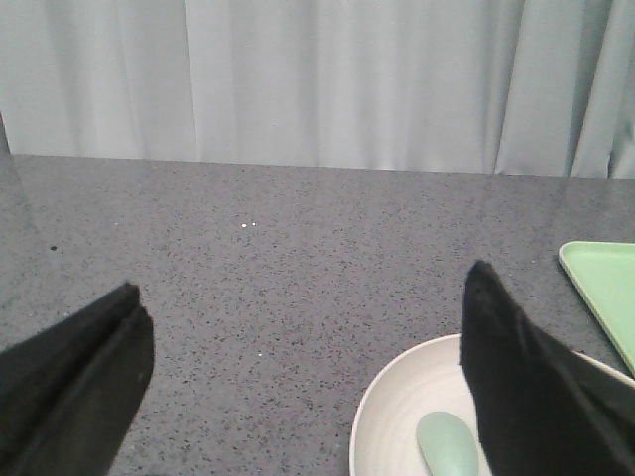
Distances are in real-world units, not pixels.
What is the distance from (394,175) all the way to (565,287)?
0.295 metres

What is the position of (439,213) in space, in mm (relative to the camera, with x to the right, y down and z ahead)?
(152, -3, 611)

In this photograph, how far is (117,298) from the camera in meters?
0.090

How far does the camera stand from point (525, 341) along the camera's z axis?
83mm

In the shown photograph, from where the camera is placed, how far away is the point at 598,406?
0.225ft

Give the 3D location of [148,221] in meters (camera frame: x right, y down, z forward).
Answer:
(-0.201, 0.007, 0.577)

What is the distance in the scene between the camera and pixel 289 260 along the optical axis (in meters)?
0.513

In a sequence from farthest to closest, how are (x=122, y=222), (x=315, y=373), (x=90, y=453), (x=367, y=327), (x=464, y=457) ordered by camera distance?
(x=122, y=222), (x=367, y=327), (x=315, y=373), (x=464, y=457), (x=90, y=453)

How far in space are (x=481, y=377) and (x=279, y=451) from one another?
263 mm

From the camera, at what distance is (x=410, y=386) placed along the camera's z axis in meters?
0.356

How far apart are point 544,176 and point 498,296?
69.4 cm

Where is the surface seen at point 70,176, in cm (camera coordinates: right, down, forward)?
(-34.5, -5.6, 68.5)

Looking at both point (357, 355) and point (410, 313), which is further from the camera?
point (410, 313)

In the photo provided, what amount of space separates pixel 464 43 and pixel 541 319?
0.374 meters

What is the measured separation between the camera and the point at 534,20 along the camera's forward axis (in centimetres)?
61.1

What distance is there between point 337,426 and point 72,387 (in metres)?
0.298

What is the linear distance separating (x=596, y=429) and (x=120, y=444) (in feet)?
0.256

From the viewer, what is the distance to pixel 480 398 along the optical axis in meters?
0.097

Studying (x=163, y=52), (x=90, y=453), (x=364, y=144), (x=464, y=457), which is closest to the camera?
(x=90, y=453)

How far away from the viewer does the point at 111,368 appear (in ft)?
0.274

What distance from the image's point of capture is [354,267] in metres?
0.505

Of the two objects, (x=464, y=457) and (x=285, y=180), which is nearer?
(x=464, y=457)
